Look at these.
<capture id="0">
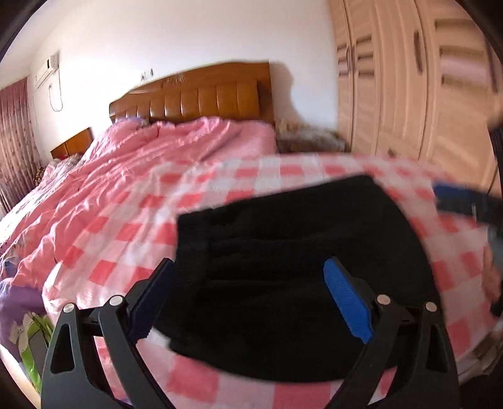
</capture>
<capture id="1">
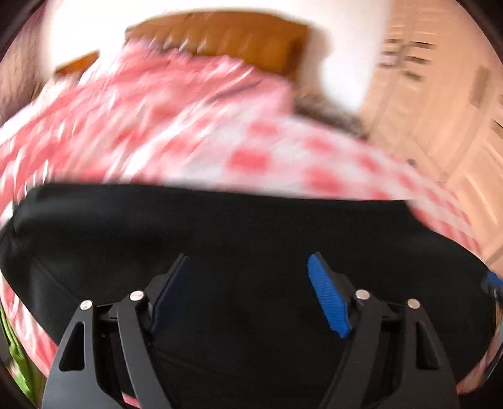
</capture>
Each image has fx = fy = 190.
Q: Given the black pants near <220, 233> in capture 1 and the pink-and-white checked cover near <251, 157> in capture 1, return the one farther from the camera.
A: the pink-and-white checked cover
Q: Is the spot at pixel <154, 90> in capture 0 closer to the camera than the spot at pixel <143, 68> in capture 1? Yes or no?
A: no
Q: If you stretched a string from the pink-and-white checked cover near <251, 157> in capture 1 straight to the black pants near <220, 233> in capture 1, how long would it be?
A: 0.5 feet
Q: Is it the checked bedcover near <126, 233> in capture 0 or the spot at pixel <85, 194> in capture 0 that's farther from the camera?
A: the spot at pixel <85, 194> in capture 0
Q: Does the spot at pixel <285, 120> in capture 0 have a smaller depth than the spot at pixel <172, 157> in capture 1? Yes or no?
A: no
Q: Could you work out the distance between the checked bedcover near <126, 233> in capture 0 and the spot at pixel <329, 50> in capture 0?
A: 6.3 feet
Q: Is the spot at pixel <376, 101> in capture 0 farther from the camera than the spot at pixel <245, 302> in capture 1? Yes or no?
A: yes
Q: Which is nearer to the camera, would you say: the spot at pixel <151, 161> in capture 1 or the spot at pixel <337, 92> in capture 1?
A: the spot at pixel <151, 161> in capture 1
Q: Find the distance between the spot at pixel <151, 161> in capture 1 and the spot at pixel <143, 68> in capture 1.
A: 3.4 feet
